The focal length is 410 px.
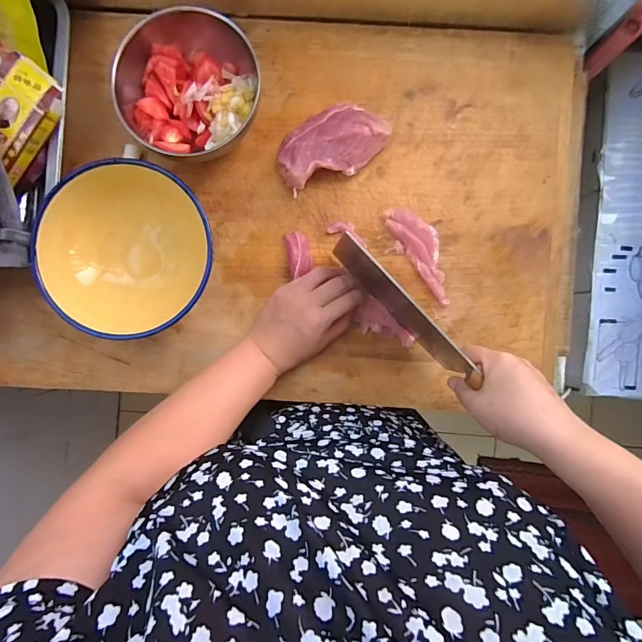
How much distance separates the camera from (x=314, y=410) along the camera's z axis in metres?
0.447

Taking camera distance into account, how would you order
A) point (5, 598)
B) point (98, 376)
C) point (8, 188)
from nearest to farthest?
point (5, 598) < point (8, 188) < point (98, 376)

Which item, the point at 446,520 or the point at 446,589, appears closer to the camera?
the point at 446,589

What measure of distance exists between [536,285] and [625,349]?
0.836ft

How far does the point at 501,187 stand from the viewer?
491 millimetres

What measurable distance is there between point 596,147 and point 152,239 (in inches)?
25.81

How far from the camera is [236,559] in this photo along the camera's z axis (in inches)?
8.23

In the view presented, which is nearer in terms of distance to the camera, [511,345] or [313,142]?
[313,142]

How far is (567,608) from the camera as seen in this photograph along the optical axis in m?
0.205

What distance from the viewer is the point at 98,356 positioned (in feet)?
1.500

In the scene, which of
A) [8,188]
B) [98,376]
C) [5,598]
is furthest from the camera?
[98,376]

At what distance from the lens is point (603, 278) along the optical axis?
631 millimetres

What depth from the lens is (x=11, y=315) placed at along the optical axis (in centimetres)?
45.1

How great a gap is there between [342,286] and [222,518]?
0.261m

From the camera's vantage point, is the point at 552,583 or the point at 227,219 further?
the point at 227,219

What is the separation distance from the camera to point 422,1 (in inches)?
18.52

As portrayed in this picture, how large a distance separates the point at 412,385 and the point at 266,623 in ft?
1.104

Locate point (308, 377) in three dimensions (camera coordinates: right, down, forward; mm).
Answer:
(-16, 67, 478)

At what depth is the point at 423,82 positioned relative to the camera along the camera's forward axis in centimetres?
48.3

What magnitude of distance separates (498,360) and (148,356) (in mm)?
369

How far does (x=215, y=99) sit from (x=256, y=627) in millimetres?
446

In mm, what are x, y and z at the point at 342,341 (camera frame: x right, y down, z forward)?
(24, 24, 483)

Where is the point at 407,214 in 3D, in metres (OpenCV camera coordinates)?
(0.096, -0.121, 0.472)
